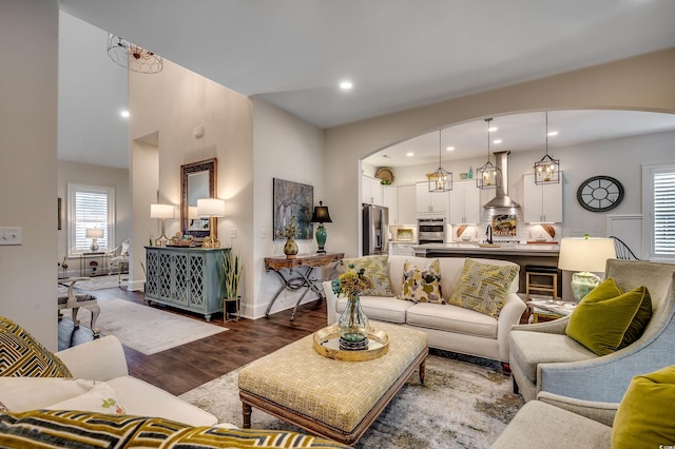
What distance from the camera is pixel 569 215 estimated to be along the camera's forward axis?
6297mm

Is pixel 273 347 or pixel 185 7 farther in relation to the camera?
pixel 273 347

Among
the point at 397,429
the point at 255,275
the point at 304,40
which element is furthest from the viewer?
the point at 255,275

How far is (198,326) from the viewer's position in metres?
3.76

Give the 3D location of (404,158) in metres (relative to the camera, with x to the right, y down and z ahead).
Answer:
(1.66, -1.63, 7.43)

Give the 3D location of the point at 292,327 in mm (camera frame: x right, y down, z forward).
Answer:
(-555, 1274, 3711)

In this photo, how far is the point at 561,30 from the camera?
272cm

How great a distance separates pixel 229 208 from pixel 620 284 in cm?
427

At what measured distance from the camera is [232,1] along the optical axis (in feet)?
7.85

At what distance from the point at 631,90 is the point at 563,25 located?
124 centimetres

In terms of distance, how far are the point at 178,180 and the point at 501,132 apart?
5852 mm

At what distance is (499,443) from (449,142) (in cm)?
594

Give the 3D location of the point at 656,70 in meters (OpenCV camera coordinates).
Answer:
(3.23, -1.56, 3.03)

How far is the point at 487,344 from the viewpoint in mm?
2537

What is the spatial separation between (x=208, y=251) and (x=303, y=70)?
8.49 feet

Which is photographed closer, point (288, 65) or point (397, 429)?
point (397, 429)

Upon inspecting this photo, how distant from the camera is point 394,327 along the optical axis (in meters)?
2.41

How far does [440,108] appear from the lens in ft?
14.0

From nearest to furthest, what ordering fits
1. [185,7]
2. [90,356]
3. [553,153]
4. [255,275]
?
[90,356]
[185,7]
[255,275]
[553,153]

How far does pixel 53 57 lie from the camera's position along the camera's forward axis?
2.15 m

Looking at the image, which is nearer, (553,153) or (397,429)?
(397,429)

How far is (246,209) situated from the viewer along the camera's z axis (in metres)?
4.19

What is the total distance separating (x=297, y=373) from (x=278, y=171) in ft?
11.0
